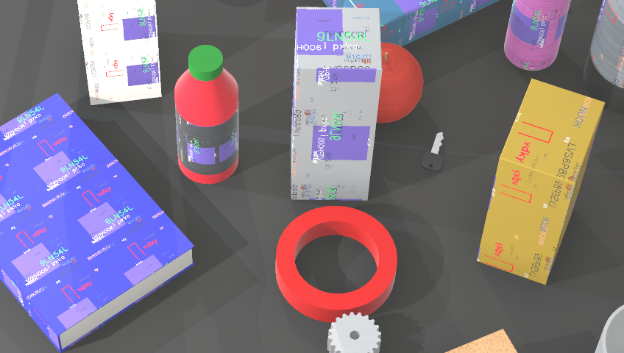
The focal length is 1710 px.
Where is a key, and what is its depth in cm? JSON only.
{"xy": [433, 156], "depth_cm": 161.9}
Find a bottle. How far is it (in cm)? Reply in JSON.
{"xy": [207, 118], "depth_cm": 150.9}
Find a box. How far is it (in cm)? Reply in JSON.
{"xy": [335, 102], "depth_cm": 146.3}
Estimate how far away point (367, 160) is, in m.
1.536
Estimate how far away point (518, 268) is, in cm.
154.3
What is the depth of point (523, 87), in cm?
167.2
